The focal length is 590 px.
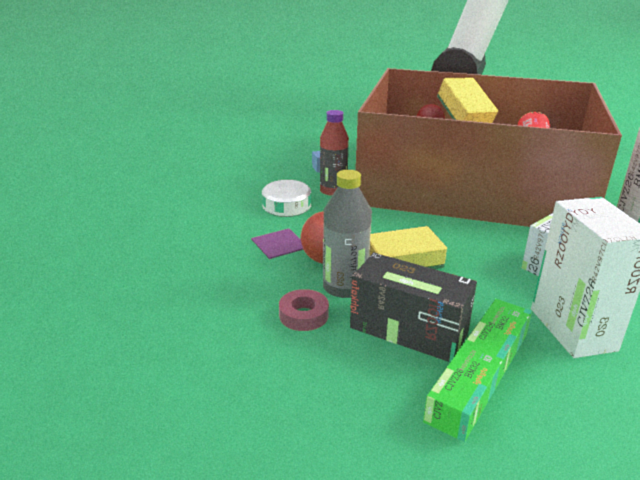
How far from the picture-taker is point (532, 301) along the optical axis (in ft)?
2.609

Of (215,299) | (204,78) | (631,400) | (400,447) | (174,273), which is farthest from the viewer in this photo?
(204,78)

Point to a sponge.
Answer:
(411,246)

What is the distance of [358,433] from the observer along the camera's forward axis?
23.50 inches

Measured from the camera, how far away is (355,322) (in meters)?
0.733

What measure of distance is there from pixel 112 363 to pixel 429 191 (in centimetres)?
57.4

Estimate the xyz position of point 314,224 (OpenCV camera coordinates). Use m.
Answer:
(-0.008, -0.022, 0.839)

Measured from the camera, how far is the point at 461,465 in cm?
56.4

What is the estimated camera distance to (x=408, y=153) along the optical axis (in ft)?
3.181

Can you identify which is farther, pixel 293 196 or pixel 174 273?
pixel 293 196

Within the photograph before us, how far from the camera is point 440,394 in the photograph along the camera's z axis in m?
0.592

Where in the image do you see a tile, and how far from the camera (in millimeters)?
(278, 243), 919 millimeters

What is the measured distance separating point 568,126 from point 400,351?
0.709 meters

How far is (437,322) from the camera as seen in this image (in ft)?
2.202

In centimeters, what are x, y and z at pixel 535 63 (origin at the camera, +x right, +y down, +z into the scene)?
(72.0, -59.0, 195.9)

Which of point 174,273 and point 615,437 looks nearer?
point 615,437

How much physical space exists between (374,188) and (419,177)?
0.081 metres

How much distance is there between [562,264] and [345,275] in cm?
26.9

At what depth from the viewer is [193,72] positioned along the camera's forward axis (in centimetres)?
183.0
